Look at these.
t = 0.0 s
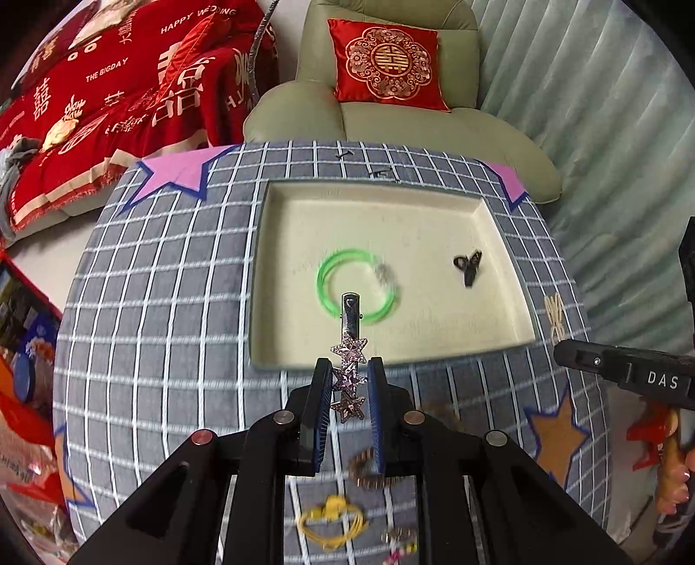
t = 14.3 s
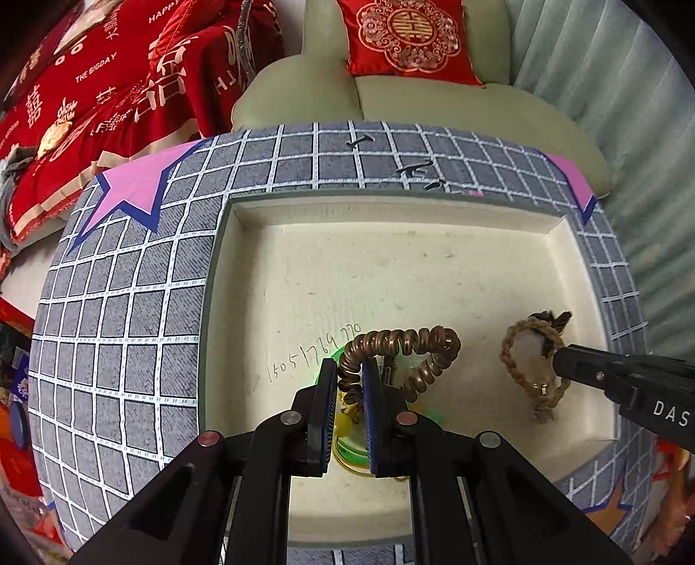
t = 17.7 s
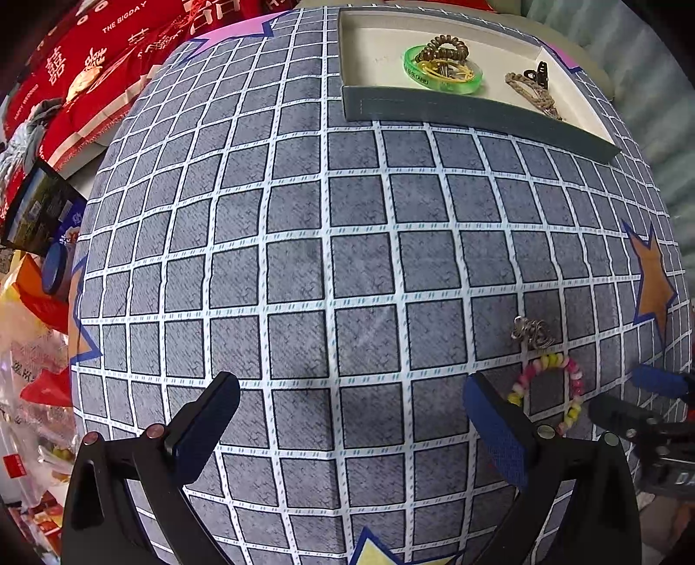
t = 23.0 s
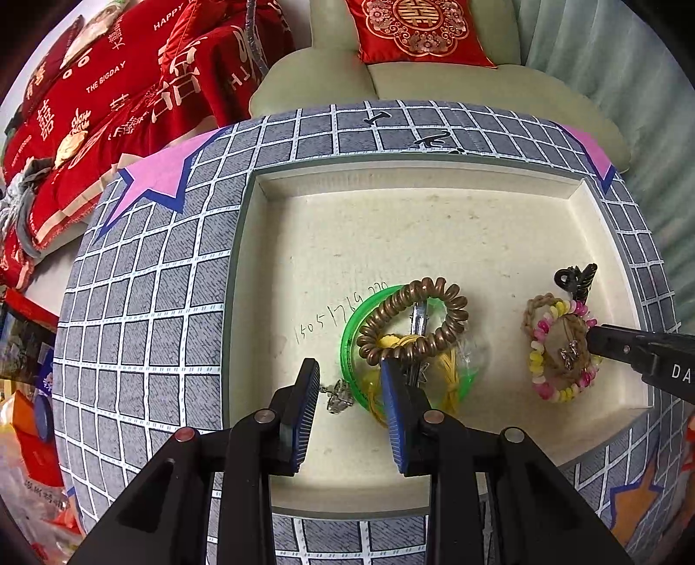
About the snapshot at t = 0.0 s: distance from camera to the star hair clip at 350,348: 12.6 centimeters
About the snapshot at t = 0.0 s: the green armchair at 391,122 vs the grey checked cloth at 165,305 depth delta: 41.8 centimeters
